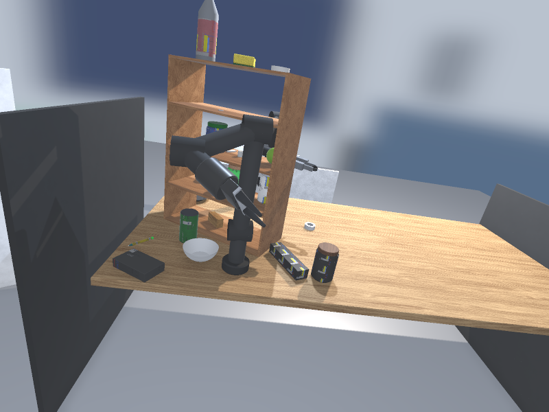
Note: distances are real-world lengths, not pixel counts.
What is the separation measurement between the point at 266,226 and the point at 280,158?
25.4cm

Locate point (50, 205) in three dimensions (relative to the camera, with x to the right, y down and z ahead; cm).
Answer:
(-70.4, -0.1, 97.3)

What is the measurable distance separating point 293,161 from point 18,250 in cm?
90.0

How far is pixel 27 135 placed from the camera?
2.744 feet

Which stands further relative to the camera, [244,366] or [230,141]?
[244,366]

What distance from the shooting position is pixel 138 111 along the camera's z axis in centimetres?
156.6

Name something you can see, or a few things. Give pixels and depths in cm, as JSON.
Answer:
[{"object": "bowl", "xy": [200, 249], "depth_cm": 112.8}, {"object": "box", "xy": [289, 261], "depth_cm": 109.5}, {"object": "sponge", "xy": [243, 60], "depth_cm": 103.4}, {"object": "block", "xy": [215, 219], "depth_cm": 130.4}]

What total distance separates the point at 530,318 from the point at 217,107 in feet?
4.50

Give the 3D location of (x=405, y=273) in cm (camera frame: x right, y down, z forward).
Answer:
(51.9, 26.7, 122.1)

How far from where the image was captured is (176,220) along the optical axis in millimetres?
1313

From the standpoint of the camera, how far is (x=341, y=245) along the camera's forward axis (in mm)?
1361

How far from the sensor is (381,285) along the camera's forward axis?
43.74 inches

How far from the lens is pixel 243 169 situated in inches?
34.62

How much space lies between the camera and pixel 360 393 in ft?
4.79

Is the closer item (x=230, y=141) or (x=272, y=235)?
(x=230, y=141)

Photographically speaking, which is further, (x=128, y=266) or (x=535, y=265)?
(x=535, y=265)

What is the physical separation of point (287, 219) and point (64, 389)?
3.775ft

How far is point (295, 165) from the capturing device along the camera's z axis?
1262 millimetres
